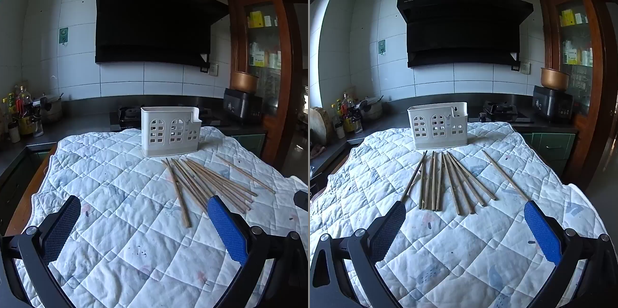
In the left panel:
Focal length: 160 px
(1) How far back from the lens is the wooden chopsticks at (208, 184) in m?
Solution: 0.371 meters.
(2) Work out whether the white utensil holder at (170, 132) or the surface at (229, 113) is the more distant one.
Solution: The surface at (229, 113).
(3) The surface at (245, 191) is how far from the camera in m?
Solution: 0.342 meters.
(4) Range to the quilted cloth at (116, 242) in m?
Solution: 0.221 meters.
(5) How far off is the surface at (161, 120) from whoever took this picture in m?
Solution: 0.439 meters.
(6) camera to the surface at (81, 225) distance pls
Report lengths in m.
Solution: 0.244 meters.
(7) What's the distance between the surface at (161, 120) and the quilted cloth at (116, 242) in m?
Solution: 0.333 meters.
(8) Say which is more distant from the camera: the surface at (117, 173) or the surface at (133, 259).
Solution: The surface at (117, 173).
